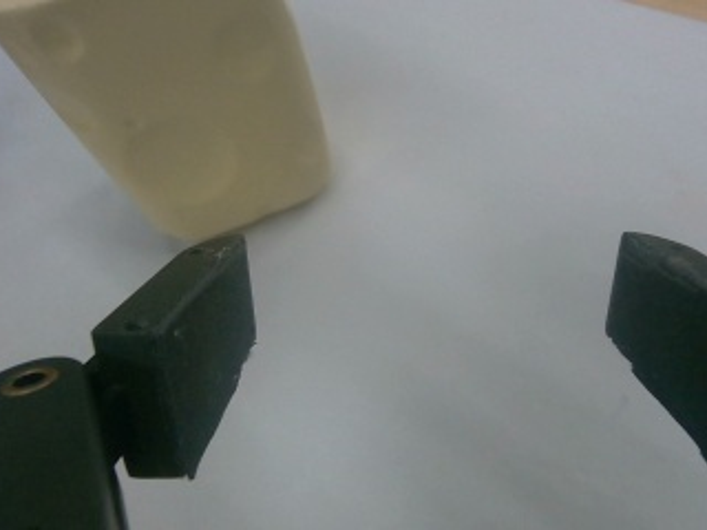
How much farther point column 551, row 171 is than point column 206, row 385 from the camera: 0.131 meters.
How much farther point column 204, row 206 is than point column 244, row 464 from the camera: 0.033 meters.
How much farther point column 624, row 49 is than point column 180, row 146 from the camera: 0.078 meters.
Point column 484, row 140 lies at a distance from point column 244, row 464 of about 0.175 meters.
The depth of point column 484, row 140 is 0.229 meters.
